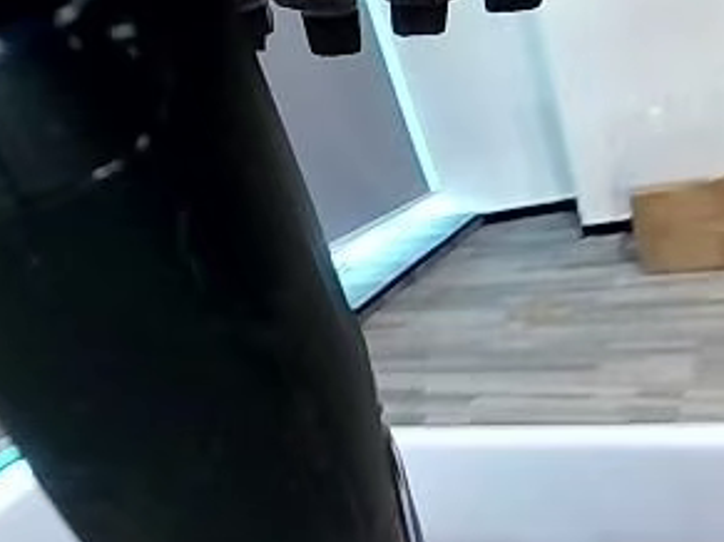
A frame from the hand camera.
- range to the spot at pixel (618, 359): 54.5in
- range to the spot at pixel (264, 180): 2.4in
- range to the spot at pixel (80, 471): 2.6in
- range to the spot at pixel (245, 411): 2.5in
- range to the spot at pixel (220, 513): 2.7in
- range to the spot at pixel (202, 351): 2.4in
